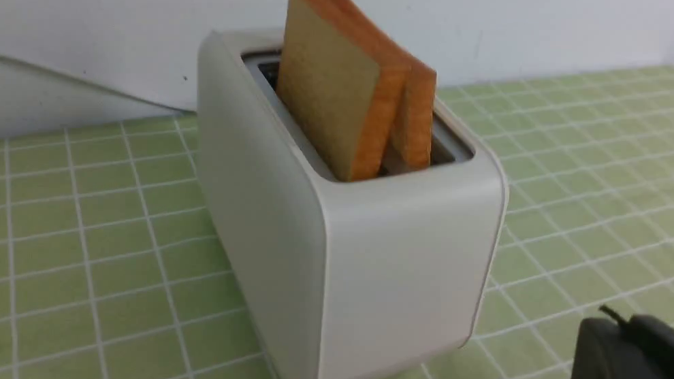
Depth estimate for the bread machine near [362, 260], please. 11.6 inches.
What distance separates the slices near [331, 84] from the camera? 13.2 inches.
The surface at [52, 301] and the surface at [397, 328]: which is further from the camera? The surface at [52, 301].
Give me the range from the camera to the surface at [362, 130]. 12.2 inches.
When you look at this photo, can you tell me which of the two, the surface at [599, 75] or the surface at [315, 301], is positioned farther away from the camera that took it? The surface at [599, 75].
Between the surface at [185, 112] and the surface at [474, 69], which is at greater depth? The surface at [474, 69].
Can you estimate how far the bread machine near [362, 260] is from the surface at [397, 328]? 2.8 inches.
